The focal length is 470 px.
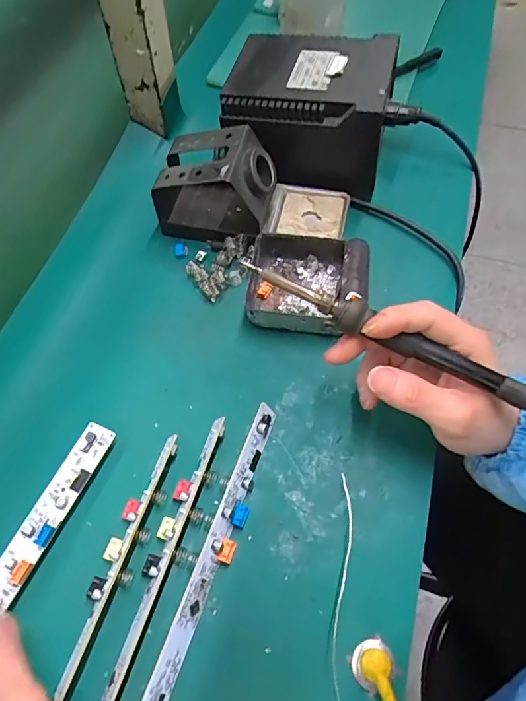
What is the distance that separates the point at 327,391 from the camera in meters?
0.355

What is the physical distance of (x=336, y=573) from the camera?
0.961 ft

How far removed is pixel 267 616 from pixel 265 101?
382 mm

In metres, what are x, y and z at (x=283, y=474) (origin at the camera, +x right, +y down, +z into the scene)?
(0.014, 0.085, 0.325)

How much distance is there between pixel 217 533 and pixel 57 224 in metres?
0.311

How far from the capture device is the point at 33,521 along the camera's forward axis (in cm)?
30.0

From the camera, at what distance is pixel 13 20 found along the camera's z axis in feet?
1.932

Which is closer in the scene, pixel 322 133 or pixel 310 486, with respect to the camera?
pixel 310 486

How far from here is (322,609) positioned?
0.284 meters

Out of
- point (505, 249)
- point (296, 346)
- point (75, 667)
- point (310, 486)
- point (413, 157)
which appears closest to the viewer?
point (75, 667)

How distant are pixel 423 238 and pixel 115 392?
0.291 meters

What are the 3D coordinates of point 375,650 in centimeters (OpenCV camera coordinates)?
(6.4, 17.1, 27.0)

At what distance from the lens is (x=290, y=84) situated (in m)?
0.397

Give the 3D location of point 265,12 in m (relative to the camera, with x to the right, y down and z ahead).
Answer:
(0.003, -0.422, 0.588)

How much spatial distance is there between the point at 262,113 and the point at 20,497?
349 millimetres

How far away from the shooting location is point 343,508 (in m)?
0.312

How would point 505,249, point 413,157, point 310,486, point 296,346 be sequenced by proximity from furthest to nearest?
point 505,249, point 413,157, point 296,346, point 310,486

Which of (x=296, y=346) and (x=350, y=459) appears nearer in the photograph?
(x=350, y=459)

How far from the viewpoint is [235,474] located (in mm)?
310

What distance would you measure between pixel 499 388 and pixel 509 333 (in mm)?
1020

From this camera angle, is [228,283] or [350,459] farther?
[228,283]

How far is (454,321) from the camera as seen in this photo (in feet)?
0.920

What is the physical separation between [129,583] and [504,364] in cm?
108.9
